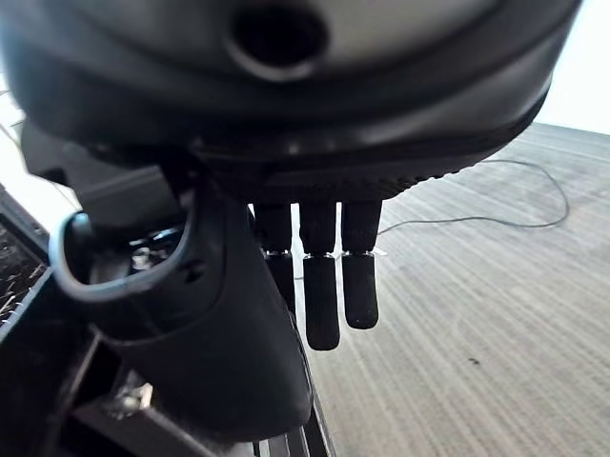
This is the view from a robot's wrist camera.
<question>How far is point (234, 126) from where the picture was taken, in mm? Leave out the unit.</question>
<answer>48</answer>
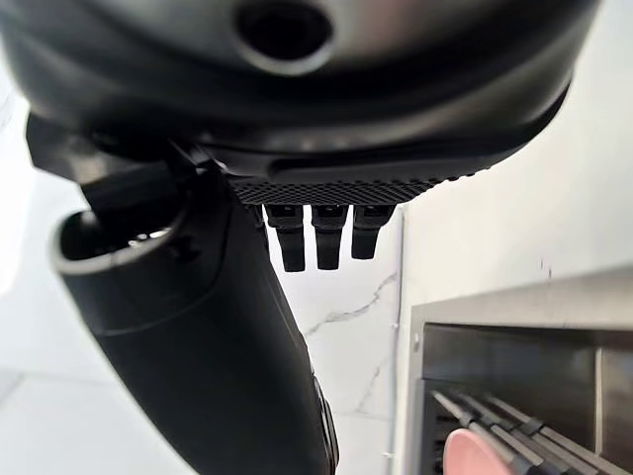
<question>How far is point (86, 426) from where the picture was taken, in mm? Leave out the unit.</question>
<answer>394</answer>
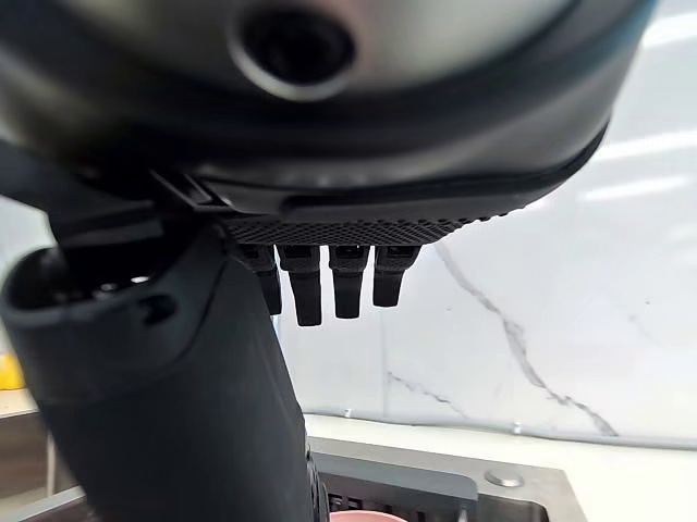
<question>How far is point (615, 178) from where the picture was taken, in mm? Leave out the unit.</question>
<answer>382</answer>
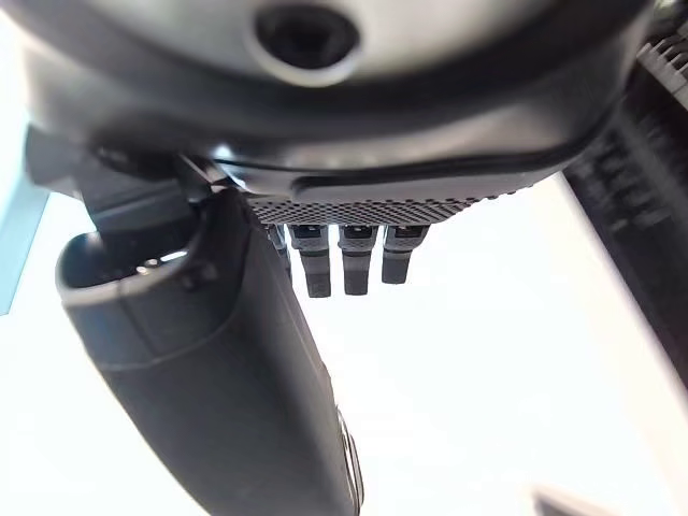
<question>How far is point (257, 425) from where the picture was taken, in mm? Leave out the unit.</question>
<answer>61</answer>
